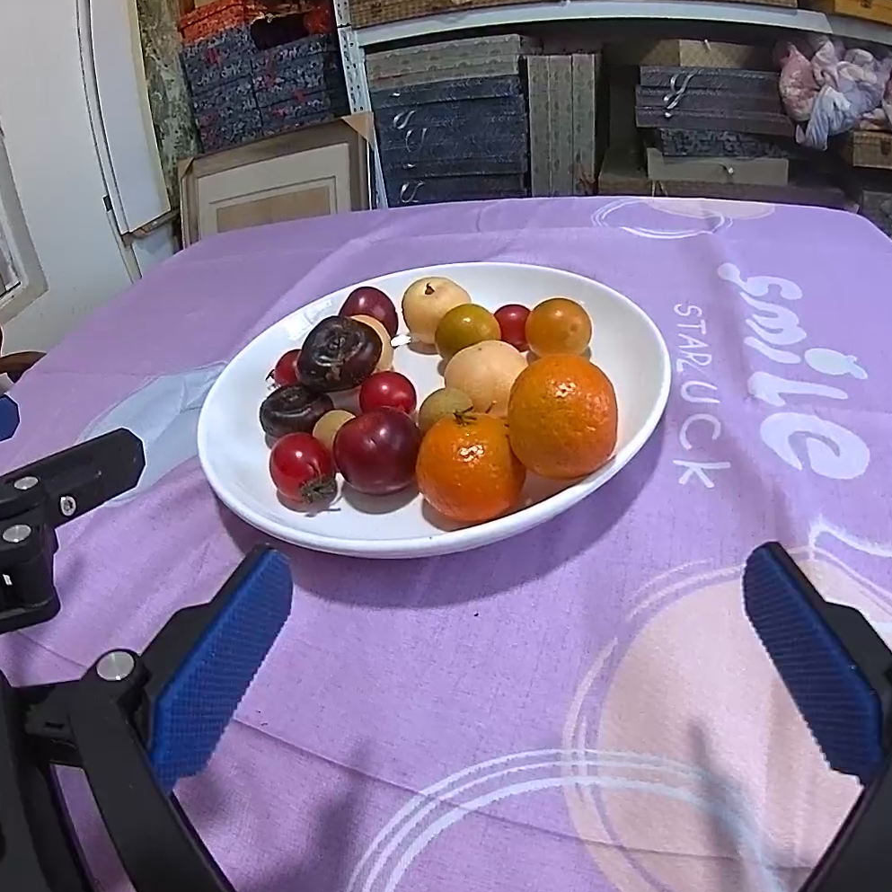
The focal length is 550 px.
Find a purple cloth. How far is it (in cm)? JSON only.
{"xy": [532, 750], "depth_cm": 15.8}
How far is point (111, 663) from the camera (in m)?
0.06
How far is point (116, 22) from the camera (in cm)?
96.4
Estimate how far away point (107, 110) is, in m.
1.06
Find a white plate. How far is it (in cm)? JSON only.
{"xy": [242, 467], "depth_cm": 25.8}
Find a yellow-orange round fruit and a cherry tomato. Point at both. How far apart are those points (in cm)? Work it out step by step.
Yellow-orange round fruit: at (561, 398), depth ≈ 20.2 cm
Cherry tomato: at (302, 467), depth ≈ 23.6 cm
Difference in the image plane ≈ 11.8 cm
Depth difference = 23.6 - 20.2 = 3.4 cm
Distance = √(difference in the image plane² + depth difference²) = √(11.8² + 3.4²) = 12.3 cm
